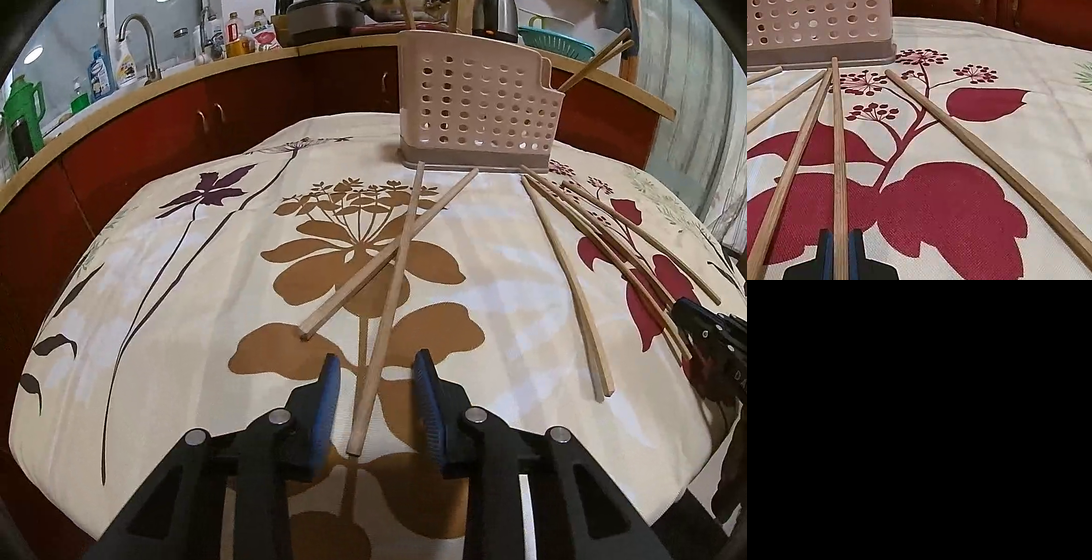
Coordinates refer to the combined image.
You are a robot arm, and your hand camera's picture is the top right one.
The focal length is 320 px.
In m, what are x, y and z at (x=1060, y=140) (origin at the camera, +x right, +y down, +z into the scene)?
(0.099, -0.001, 0.203)

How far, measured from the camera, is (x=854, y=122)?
210mm

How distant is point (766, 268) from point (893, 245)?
55 mm

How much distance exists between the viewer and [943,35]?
413 millimetres

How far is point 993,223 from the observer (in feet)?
0.463

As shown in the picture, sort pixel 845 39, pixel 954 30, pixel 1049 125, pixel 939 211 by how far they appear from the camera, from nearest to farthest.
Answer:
pixel 939 211
pixel 1049 125
pixel 845 39
pixel 954 30

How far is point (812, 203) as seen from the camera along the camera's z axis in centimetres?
14.5

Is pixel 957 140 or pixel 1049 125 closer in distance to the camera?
pixel 957 140

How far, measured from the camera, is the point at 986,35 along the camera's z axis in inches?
16.93

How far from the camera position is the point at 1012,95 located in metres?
0.255

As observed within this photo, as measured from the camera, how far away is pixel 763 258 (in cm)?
11.3

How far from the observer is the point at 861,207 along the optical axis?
146 mm

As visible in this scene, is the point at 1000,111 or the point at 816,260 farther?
the point at 1000,111

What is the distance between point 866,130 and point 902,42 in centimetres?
20.9

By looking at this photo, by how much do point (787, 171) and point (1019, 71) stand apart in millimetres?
240

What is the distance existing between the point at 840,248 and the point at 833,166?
0.062 metres

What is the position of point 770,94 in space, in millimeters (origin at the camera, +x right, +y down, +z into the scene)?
(-127, -42, 250)
